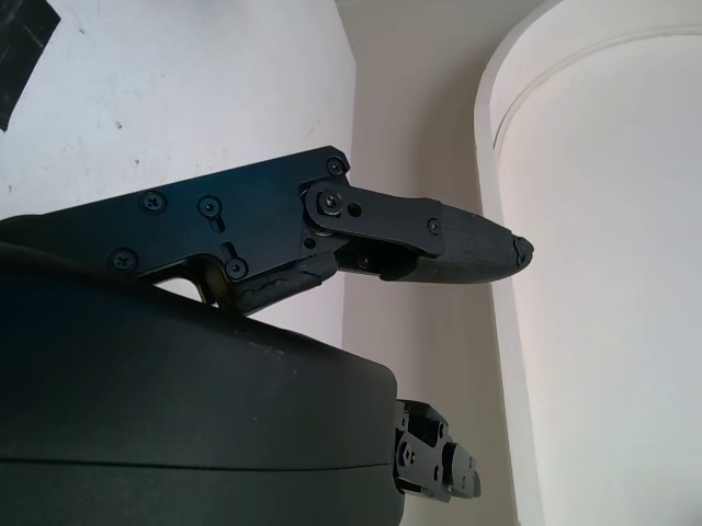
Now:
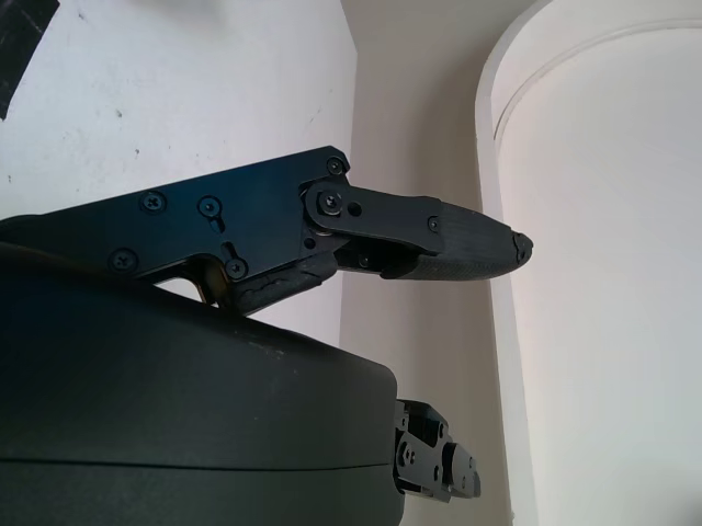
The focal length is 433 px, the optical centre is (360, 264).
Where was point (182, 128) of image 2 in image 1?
[182, 138]
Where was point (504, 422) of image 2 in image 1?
[505, 429]
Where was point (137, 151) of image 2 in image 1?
[137, 161]
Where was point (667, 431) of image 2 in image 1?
[671, 437]
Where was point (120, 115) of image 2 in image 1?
[120, 126]
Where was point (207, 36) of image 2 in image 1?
[207, 48]
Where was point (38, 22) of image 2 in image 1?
[40, 36]
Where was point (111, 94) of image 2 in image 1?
[111, 106]
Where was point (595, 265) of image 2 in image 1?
[595, 271]
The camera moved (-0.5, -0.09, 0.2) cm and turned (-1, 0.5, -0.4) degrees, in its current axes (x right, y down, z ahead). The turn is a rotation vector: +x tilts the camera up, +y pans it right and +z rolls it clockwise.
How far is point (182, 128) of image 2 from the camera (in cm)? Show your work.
Match in image 1: (182, 138)
Lens distortion: small
Corrected for the turn = (182, 138) rotated by (1, -0.5, 0.4) degrees = (178, 128)
Shift in x = 178 − 182 = -4 px, too small to triangulate
Estimated depth ≈ 34.2 cm
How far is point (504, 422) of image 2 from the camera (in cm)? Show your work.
Match in image 1: (505, 429)
Lens distortion: small
Corrected for the turn = (505, 429) rotated by (1, -0.5, 0.4) degrees = (499, 421)
Shift in x = 499 − 504 = -5 px, too small to triangulate
Estimated depth ≈ 47.5 cm
